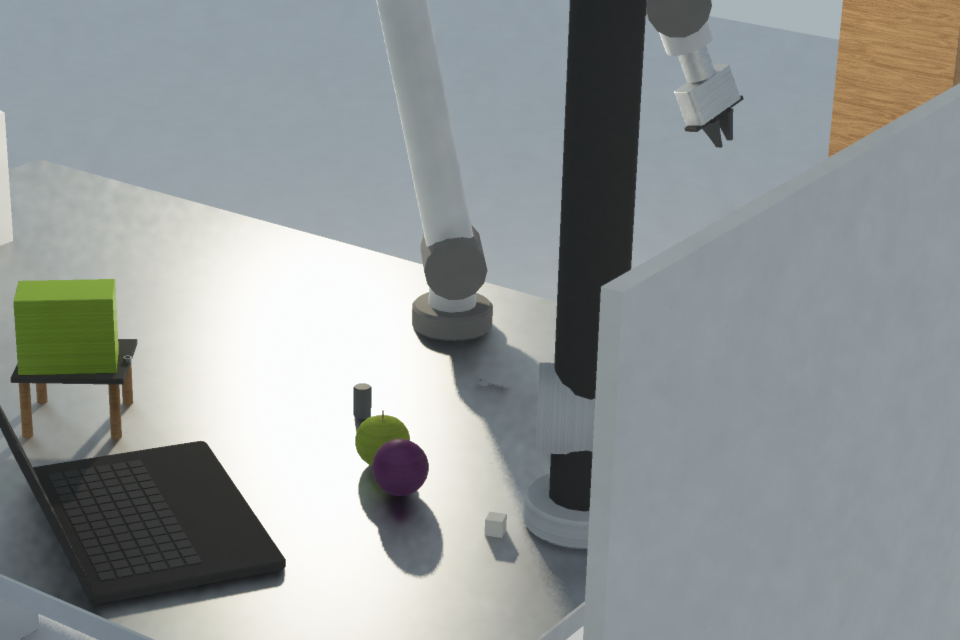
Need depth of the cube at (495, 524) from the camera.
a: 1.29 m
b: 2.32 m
b

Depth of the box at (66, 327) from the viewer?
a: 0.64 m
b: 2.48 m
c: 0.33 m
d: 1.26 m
b

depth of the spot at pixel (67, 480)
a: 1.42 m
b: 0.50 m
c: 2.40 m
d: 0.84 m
c

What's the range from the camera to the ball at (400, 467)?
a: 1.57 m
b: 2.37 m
b

